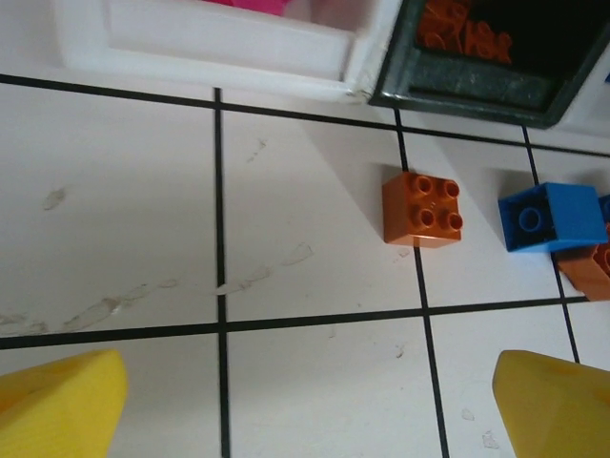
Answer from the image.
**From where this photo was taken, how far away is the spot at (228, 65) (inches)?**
6 in

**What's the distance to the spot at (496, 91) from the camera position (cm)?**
19 cm

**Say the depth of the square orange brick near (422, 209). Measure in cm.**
17 cm

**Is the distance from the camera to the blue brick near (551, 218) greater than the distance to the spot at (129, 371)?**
yes

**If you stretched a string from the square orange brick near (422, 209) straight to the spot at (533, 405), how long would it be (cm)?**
10 cm

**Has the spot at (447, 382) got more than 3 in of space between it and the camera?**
yes

